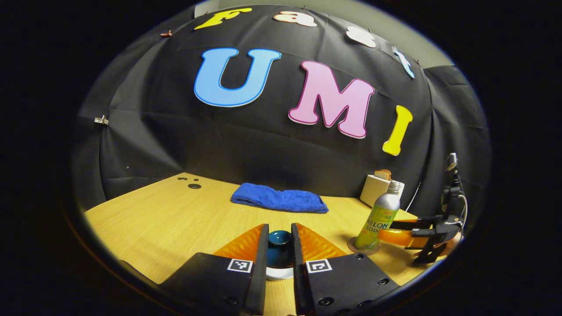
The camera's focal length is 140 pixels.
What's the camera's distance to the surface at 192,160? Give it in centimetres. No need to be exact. about 54 centimetres
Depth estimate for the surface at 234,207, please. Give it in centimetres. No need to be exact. about 39 centimetres
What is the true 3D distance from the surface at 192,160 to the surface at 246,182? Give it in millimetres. about 273 millimetres
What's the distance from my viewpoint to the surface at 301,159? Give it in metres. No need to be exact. about 0.55 metres
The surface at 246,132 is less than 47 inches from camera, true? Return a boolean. true
